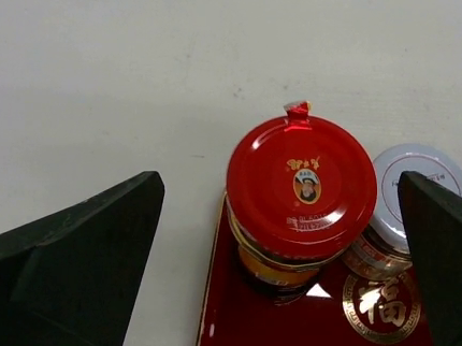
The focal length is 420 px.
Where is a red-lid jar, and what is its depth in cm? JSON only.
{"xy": [301, 179], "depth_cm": 18.0}
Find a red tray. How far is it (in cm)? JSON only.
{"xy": [354, 333], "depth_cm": 27.8}
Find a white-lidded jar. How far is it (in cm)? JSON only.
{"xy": [377, 257], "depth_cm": 24.7}
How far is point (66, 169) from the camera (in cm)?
31.3
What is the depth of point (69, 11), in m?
0.388
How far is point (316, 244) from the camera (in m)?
0.170
